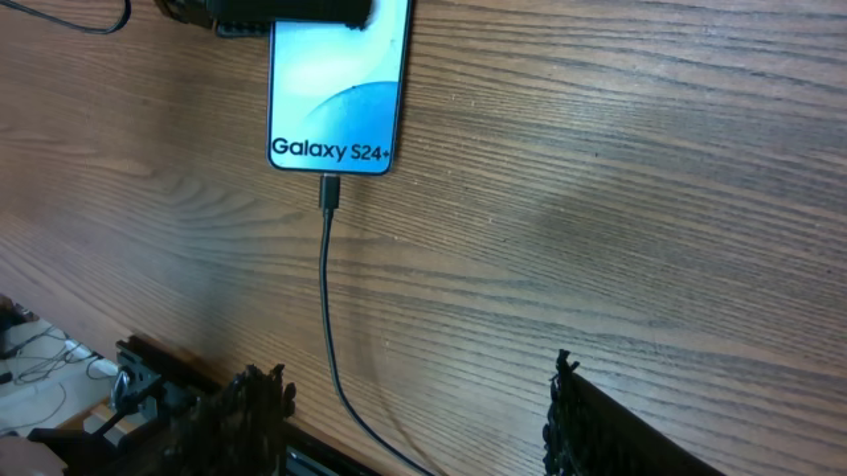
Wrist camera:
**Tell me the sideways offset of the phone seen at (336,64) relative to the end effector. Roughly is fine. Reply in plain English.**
To line the gripper up with the phone seen at (336,64), it needs to move 2 inches left.

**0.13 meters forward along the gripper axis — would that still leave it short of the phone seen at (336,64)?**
Yes.

